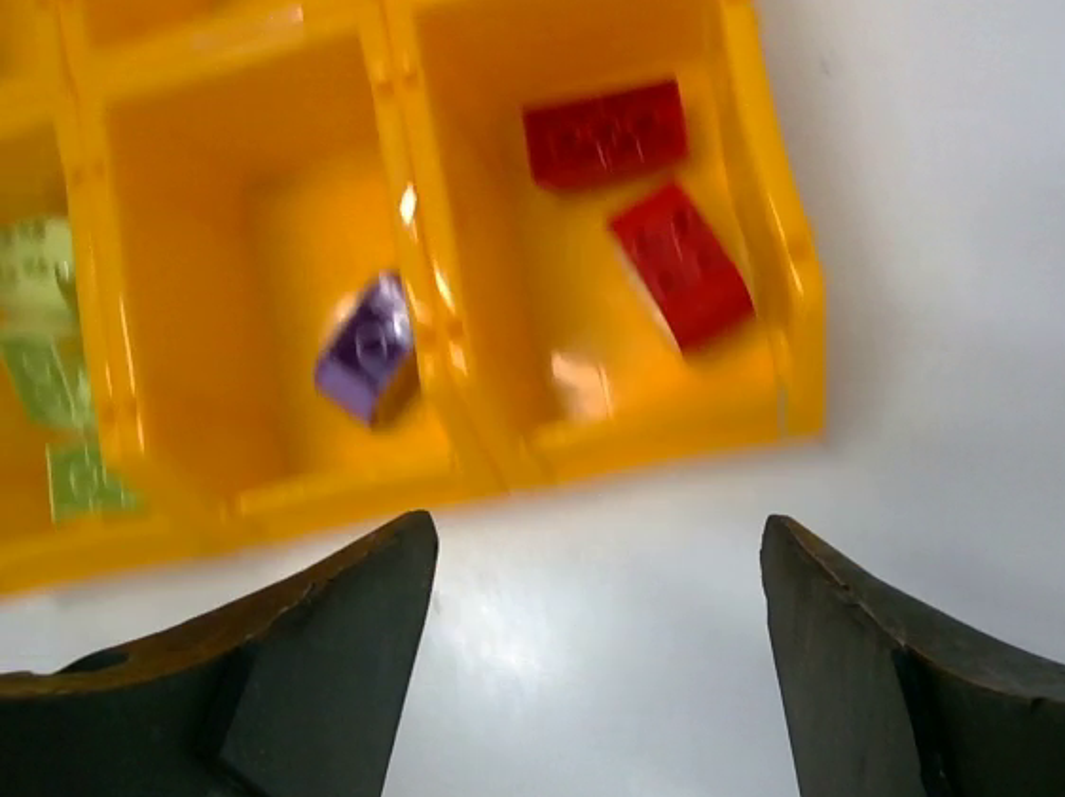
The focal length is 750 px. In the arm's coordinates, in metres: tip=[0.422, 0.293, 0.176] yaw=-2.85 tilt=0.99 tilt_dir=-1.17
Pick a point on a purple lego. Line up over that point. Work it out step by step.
Purple lego: pixel (368, 349)
Spot straight below the gripper: (675, 525)
Error right in the image ≈ -0.121 m
Error up in the image ≈ 0.071 m
Image right, in the arm's axes = (cos(yaw), sin(yaw)) = (cos(-2.85), sin(-2.85)) = (-0.958, -0.287)
Image up, in the arm's axes = (-sin(yaw), cos(yaw)) = (0.287, -0.958)
Move = error right × image right + error up × image up = -0.121 × (-0.958, -0.287) + 0.071 × (0.287, -0.958) = (0.136, -0.033) m
New position = tip + move = (0.422, 0.293) + (0.136, -0.033) = (0.558, 0.260) m
Distance to move = √(0.136² + (-0.033)²) = 0.140 m
Already lined up (within 0.02 m)? 0.140 ≥ 0.02, so no
